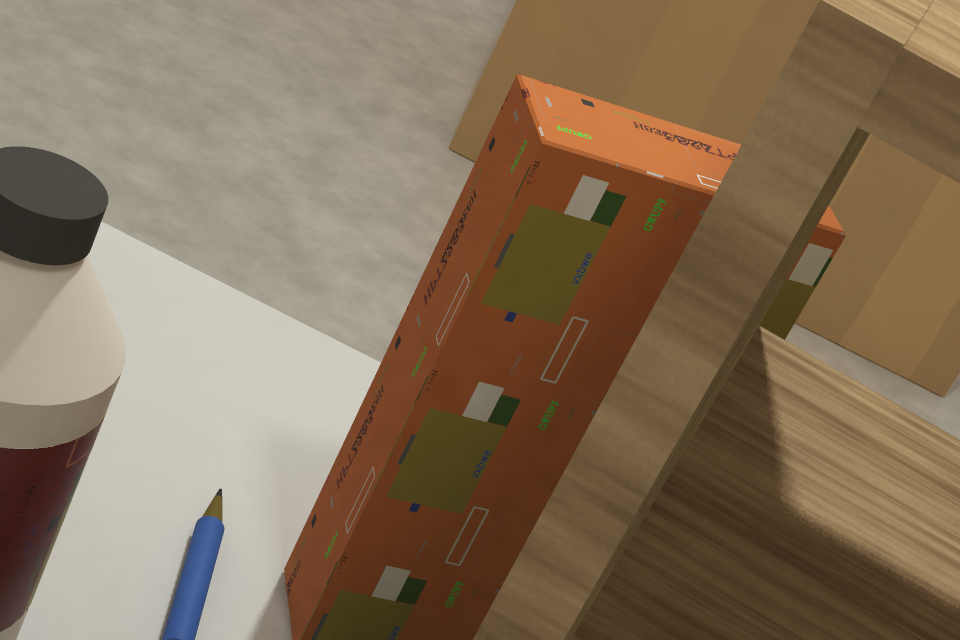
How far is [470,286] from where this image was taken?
519 millimetres

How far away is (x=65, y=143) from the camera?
7.476 feet

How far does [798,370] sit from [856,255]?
7.057 feet

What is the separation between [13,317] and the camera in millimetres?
466

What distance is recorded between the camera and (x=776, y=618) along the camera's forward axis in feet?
1.318

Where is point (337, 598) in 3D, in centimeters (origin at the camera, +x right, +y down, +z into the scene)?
(-4.0, 7.9, 57.0)

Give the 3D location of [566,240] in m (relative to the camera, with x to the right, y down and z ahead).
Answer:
(0.022, -0.020, 0.514)

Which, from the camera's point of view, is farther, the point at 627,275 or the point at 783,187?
the point at 627,275

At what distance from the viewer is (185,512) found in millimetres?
613

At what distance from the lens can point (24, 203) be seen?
18.10 inches

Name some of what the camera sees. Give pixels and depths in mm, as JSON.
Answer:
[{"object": "box", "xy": [508, 361], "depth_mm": 532}]

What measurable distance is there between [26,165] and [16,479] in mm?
75

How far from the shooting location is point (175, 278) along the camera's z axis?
72.0 cm

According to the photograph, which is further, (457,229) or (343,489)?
(343,489)

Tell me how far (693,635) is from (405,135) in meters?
2.299

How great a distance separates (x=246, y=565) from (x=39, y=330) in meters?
0.156

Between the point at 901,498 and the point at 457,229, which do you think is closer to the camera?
the point at 901,498

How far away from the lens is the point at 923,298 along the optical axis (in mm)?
2611
